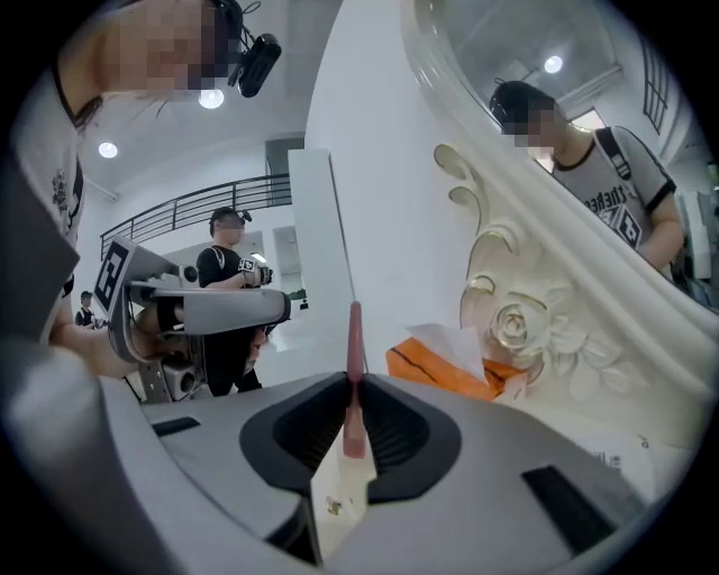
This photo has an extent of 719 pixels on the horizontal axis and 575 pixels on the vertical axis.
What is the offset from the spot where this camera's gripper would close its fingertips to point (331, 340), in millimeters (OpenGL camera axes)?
(-148, -249, -785)

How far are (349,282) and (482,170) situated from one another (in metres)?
0.790

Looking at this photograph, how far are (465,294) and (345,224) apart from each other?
0.687m

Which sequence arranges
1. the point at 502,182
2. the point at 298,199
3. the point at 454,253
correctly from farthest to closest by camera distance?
the point at 298,199, the point at 454,253, the point at 502,182

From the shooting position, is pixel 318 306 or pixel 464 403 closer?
pixel 464 403

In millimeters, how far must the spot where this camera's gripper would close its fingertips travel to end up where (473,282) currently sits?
175

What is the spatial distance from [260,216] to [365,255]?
3.443m

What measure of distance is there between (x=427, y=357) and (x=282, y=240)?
354.4cm

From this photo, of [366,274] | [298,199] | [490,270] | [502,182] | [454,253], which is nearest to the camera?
[502,182]

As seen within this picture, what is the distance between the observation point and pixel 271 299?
113 mm

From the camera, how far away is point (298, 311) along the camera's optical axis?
229.5 centimetres

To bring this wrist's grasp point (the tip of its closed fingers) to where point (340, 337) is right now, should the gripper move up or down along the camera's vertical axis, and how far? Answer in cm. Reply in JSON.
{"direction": "down", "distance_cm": 23.3}

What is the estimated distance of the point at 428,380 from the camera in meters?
0.157

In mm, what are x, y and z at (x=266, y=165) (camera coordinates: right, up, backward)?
(-2187, 2803, -3178)

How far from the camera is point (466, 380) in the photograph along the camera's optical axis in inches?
5.40

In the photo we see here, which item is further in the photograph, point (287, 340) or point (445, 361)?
point (287, 340)

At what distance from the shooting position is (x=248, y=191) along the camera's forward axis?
2992 millimetres

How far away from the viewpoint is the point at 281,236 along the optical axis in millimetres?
3152

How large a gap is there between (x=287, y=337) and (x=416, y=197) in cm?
107.7

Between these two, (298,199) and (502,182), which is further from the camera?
(298,199)

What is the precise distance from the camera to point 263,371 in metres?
0.796

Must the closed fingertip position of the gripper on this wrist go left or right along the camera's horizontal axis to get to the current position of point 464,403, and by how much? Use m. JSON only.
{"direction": "right", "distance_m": 0.056}

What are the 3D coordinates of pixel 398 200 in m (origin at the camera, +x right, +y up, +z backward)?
(0.078, 0.176, -0.324)

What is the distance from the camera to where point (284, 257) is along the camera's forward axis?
10.500 ft

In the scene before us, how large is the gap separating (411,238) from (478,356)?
0.765 feet

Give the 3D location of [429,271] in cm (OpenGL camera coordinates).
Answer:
(11.8, 2.5, -27.8)

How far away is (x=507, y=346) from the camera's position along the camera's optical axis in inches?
5.21
